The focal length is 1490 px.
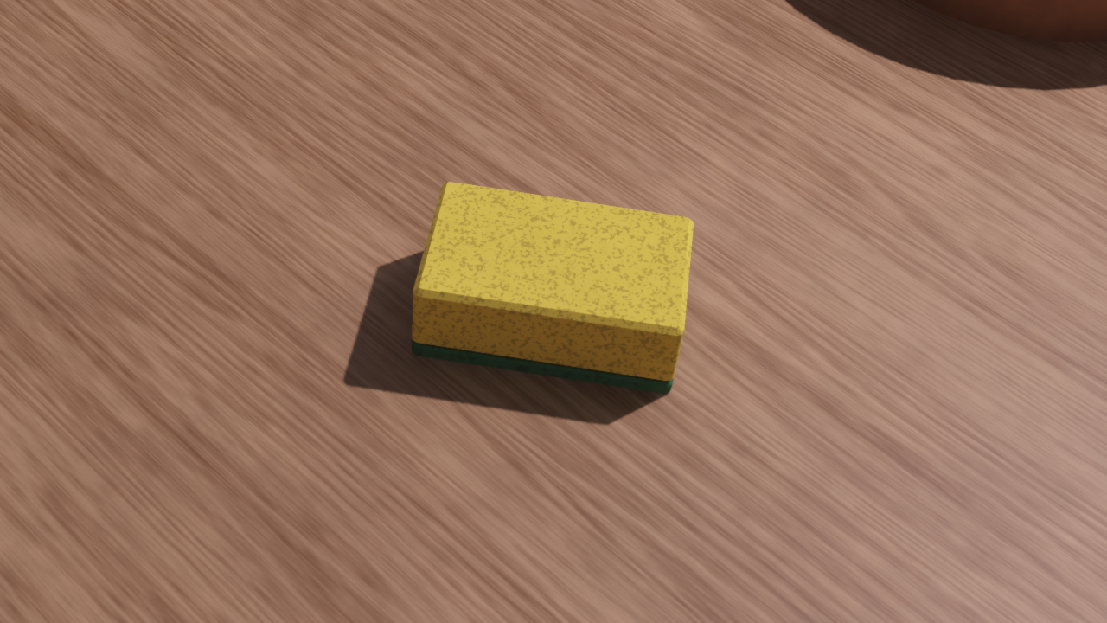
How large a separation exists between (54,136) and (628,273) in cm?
25.0

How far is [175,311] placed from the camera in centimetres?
54.7

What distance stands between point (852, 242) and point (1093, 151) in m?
0.138

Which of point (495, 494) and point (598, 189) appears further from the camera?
point (598, 189)

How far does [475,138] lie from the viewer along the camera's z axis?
0.632m

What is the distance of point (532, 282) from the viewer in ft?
1.727

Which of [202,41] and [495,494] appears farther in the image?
[202,41]

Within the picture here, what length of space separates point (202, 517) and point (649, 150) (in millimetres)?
255

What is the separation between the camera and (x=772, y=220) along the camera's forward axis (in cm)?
61.2

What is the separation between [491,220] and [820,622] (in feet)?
0.607

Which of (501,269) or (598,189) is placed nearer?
(501,269)

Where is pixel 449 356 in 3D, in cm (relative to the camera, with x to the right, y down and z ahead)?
(-3.8, 1.6, 53.9)

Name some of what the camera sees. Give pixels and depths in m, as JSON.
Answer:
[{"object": "sponge", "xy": [553, 287], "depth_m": 0.526}]

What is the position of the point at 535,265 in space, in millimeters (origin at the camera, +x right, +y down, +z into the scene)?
(-6, -17, 533)

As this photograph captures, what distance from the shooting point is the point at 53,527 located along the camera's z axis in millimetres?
477

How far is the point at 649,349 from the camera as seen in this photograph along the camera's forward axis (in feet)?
1.718

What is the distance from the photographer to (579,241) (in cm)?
54.3

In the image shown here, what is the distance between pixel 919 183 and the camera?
2.090ft
